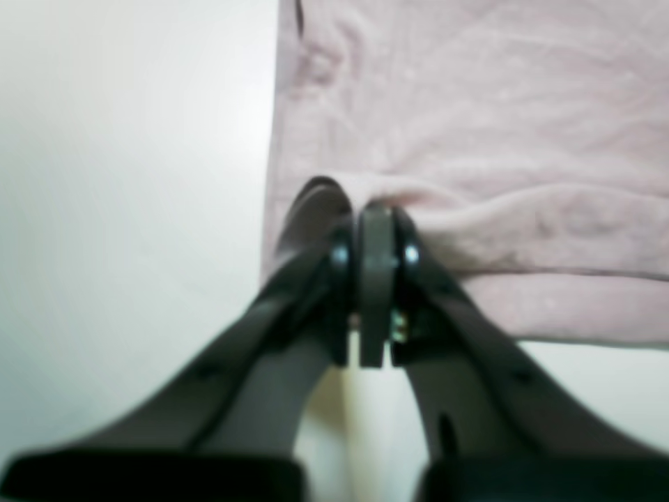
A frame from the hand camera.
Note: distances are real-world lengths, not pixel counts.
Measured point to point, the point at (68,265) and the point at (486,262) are 198 millimeters apart.
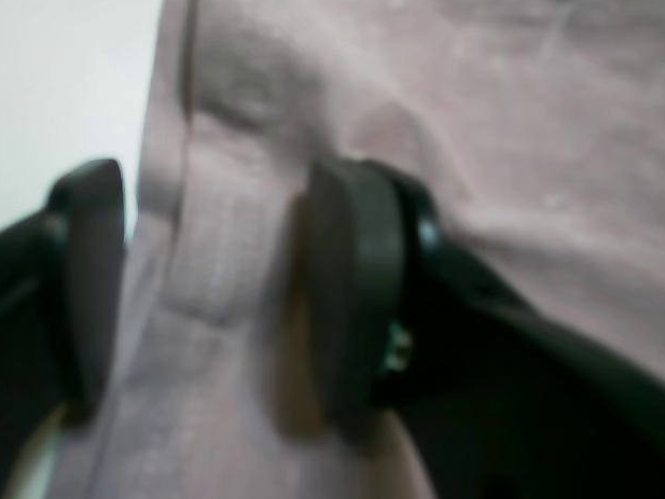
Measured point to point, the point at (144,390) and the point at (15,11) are 81 millimeters apart.
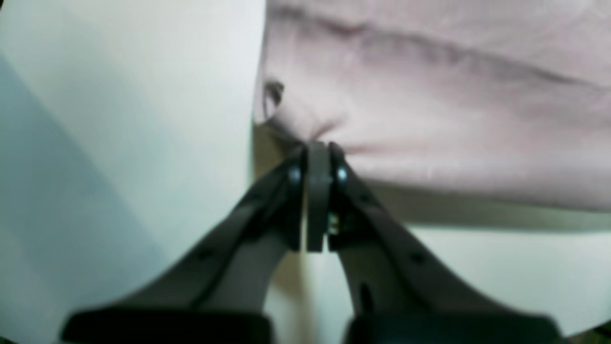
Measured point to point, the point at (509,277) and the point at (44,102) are 329 millimeters apart.
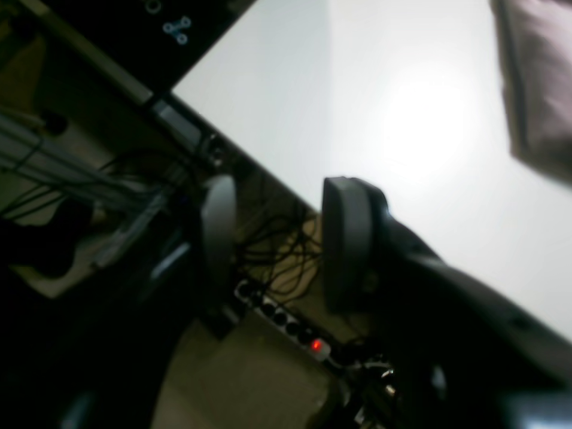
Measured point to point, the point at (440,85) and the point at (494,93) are 48 millimeters apart.
